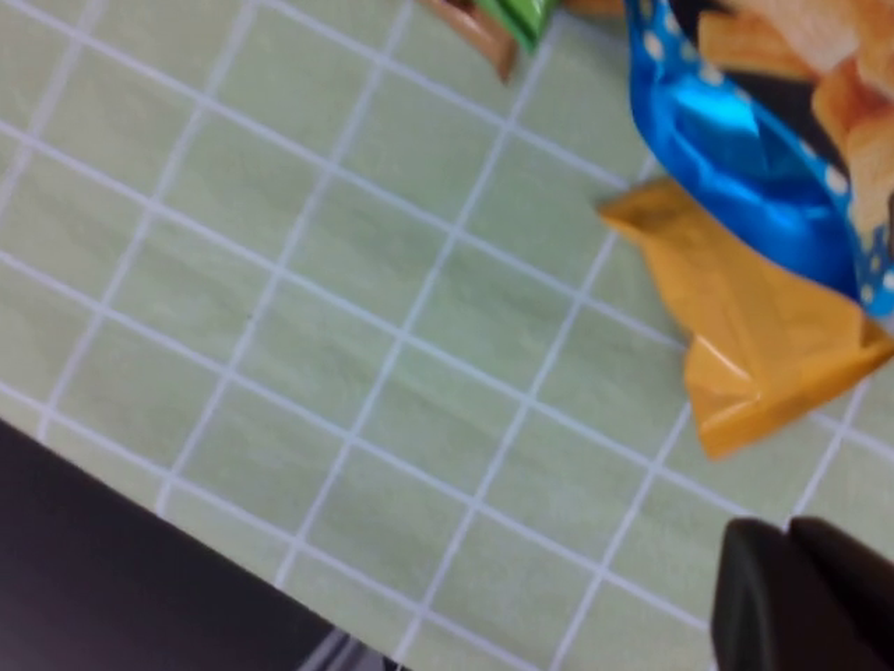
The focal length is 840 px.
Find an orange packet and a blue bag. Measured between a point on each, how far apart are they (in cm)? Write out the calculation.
Orange packet: at (755, 336), depth: about 26.5 cm
Blue bag: at (739, 147), depth: about 24.1 cm
Gap across the image: about 5.4 cm
Depth gap = 26.5 - 24.1 = 2.4 cm
Total distance = sqrt(gap across the image^2 + depth gap^2) = sqrt(5.4^2 + 2.4^2) = 5.9 cm
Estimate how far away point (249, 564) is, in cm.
29.6
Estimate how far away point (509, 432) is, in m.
0.294
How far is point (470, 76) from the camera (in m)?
0.294
